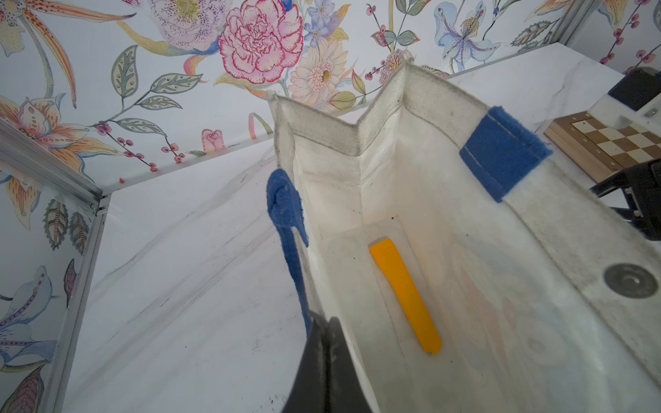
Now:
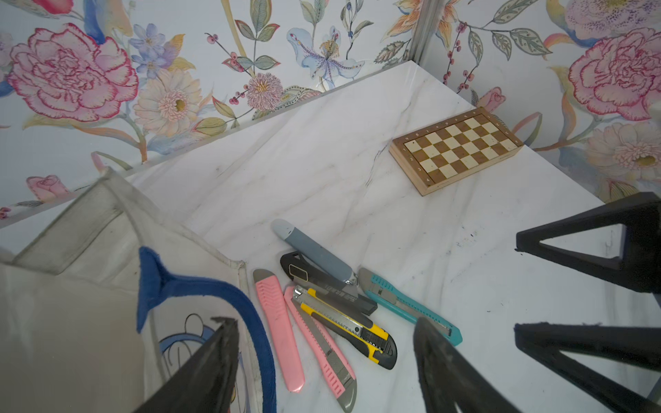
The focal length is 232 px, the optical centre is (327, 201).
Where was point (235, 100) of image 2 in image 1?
[370, 76]
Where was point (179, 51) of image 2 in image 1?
[341, 21]
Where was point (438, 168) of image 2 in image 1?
[625, 152]
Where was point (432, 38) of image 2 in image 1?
[592, 15]
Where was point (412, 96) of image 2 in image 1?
[565, 78]
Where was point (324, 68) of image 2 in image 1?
[458, 48]
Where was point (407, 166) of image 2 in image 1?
[577, 148]
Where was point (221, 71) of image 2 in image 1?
[368, 44]
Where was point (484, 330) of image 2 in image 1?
out of view
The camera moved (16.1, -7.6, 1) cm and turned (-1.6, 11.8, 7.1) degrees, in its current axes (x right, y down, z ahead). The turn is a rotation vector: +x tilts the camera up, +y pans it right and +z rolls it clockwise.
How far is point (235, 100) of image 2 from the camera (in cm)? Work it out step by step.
In image 1: (370, 76)
Lens distortion: small, but non-square pixels can throw off triangulation
Estimated depth ≈ 52.2 cm
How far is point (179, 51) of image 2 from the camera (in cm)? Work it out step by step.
In image 1: (341, 21)
Lens distortion: small, but non-square pixels can throw off triangulation
Estimated depth ≈ 41.1 cm
